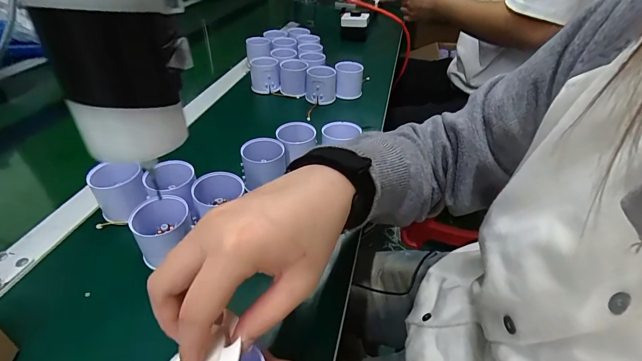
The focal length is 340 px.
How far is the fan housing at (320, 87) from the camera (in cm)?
61.5
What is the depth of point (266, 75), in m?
0.62
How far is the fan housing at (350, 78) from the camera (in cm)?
63.0
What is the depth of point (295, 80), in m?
0.62
